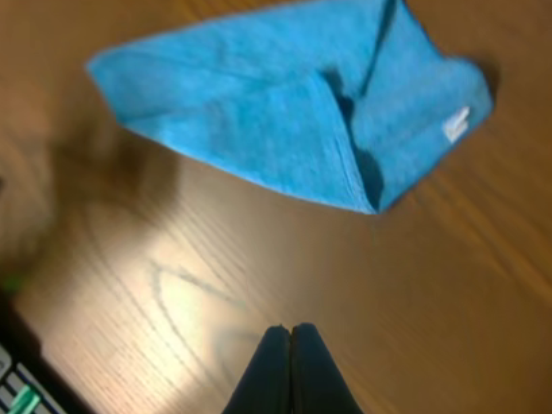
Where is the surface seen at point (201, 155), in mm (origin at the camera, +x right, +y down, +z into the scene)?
(-73, -51, 433)

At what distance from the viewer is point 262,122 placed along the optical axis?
42.0 centimetres

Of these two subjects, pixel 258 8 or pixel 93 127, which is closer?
pixel 258 8

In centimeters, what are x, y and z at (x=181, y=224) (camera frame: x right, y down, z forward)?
(-9.6, 1.8, 44.9)

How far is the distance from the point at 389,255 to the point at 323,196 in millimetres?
83

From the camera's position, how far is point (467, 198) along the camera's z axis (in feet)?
1.270

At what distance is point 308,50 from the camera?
16.05 inches

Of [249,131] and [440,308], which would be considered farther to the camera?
[249,131]

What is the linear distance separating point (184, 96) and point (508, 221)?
12.94 inches

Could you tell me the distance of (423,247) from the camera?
396mm

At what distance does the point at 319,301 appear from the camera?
1.369ft

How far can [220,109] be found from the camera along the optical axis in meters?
0.433

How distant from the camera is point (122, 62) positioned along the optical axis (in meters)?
0.458

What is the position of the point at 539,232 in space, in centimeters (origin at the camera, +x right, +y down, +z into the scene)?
(22.9, 2.2, 37.4)

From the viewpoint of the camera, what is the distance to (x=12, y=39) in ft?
1.624

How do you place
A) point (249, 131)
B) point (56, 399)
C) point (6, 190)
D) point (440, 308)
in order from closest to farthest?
point (440, 308) < point (249, 131) < point (56, 399) < point (6, 190)

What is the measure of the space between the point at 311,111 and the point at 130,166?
0.200 metres

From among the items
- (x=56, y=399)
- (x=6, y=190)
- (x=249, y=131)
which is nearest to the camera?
(x=249, y=131)

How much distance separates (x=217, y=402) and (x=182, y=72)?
333 mm

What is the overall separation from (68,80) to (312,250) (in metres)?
0.324

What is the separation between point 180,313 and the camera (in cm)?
45.0

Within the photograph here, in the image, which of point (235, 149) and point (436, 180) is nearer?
point (436, 180)

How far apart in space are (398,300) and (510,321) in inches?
3.80
